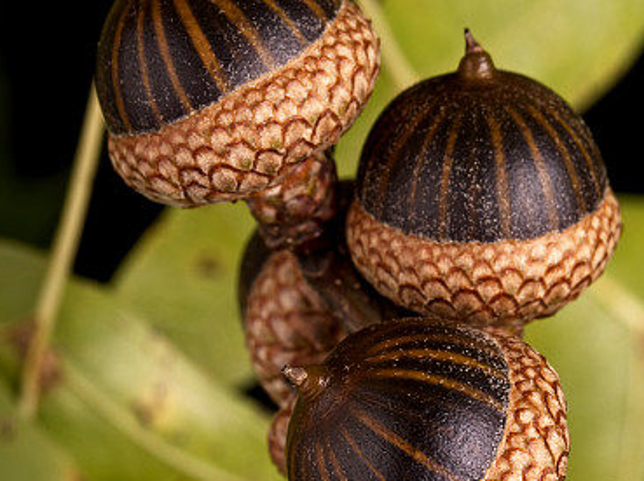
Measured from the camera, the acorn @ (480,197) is 12.0 cm away.
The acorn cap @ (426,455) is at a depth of 11.6 cm.
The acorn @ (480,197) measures 1.4 cm across.
